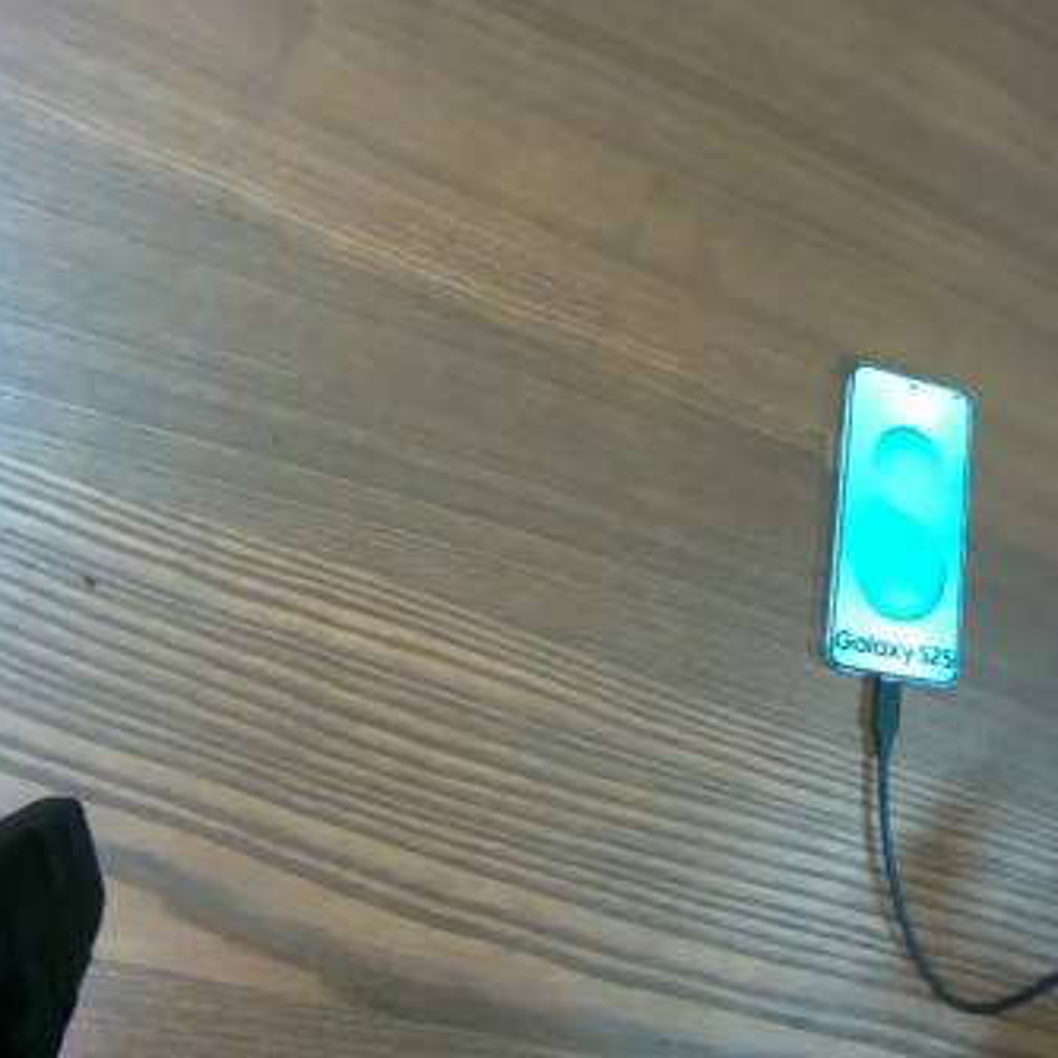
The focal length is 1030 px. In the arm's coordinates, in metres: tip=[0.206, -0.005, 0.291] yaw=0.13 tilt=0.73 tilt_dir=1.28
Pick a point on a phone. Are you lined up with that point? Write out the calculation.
Phone: at (907, 419)
Spot straight below the gripper: (311, 733)
Error right in the image ≈ 0.266 m
Error up in the image ≈ 0.147 m
Image right, in the arm's axes = (cos(yaw), sin(yaw)) = (cos(0.13), sin(0.13)) = (0.992, 0.130)
Image up, in the arm's axes = (-sin(yaw), cos(yaw)) = (-0.130, 0.992)
Move = error right × image right + error up × image up = 0.266 × (0.992, 0.130) + 0.147 × (-0.130, 0.992) = (0.245, 0.180) m
Goal = tip + move = (0.206, -0.005) + (0.245, 0.180) = (0.451, 0.175) m
Length of the move = √(0.245² + 0.180²) = 0.304 m
Lined up (within 0.02 m)? 0.304 ≥ 0.02, so no
